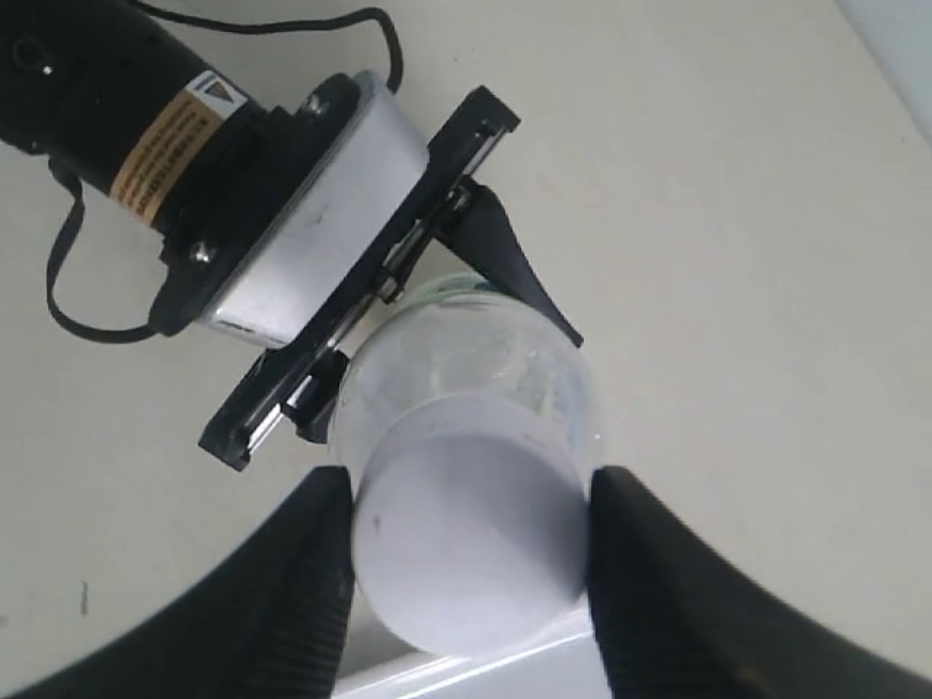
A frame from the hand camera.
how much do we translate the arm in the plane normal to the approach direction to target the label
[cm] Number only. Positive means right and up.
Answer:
(-8.2, 5.6)
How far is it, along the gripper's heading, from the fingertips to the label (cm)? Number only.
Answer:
13.3
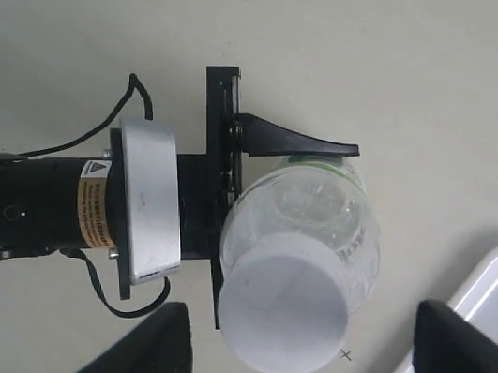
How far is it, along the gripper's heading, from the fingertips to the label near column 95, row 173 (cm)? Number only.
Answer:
16.1
